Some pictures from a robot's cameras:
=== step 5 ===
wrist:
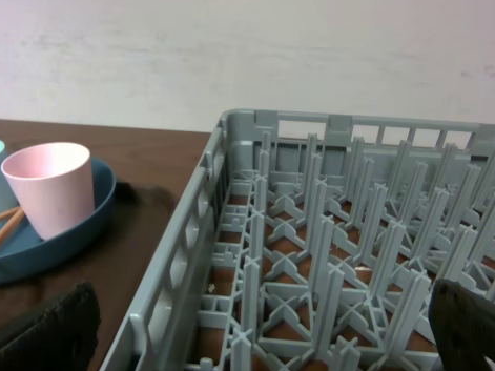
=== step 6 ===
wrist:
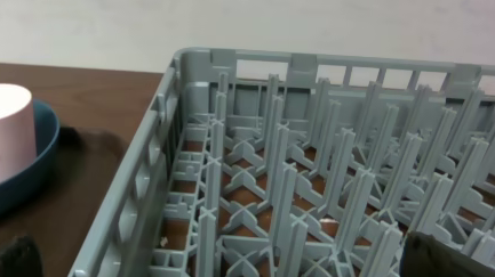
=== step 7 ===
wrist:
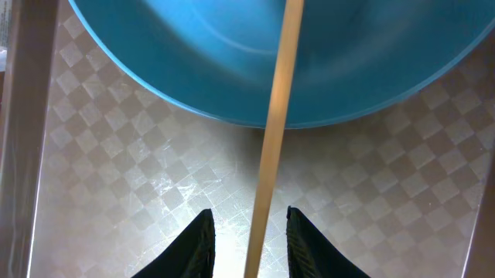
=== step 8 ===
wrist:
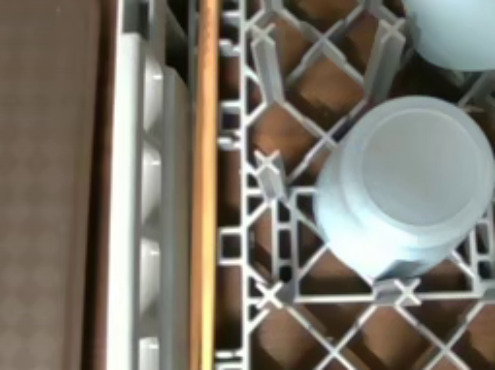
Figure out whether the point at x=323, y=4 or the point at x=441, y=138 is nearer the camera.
the point at x=441, y=138
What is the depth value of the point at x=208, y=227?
approximately 31 cm
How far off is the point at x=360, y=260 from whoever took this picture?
approximately 28 cm
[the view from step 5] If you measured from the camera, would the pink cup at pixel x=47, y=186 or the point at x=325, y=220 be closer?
the point at x=325, y=220
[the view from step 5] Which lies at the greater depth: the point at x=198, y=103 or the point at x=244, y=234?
the point at x=198, y=103
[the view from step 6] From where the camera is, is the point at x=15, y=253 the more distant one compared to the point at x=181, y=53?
nope
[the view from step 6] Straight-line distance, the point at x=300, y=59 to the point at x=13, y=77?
approximately 44 cm
